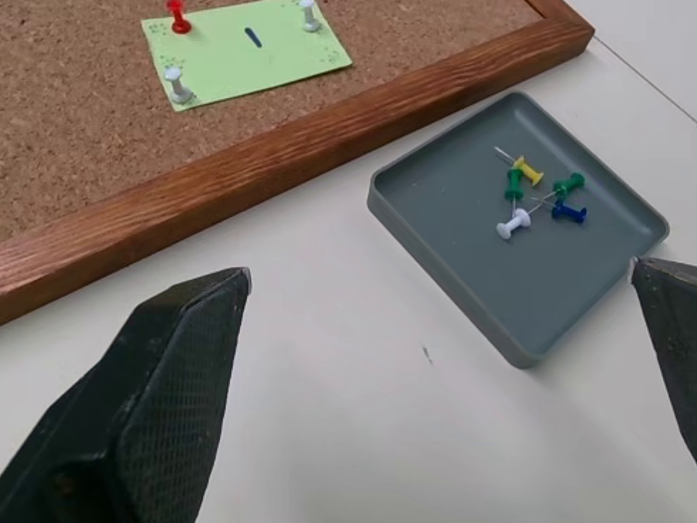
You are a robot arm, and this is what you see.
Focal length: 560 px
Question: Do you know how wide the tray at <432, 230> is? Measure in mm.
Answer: 89 mm

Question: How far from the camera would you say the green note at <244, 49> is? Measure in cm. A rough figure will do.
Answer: 23 cm

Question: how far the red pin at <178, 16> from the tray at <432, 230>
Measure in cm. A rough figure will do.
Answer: 13 cm

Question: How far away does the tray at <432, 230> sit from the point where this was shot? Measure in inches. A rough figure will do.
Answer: 8 in

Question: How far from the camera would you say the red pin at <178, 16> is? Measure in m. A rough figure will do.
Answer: 0.22 m

